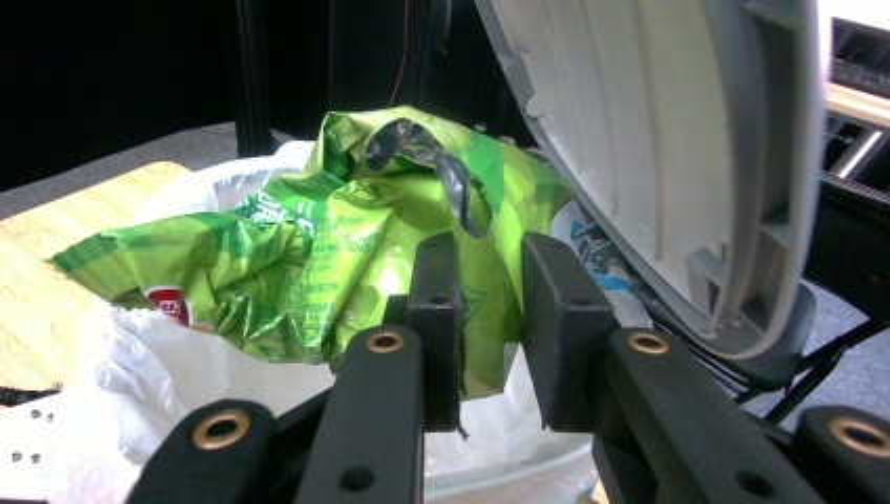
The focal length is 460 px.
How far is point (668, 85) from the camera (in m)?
0.116
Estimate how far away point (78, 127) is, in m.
1.233
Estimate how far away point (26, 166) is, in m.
1.188
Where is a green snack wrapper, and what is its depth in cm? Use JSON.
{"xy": [276, 274], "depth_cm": 10.5}
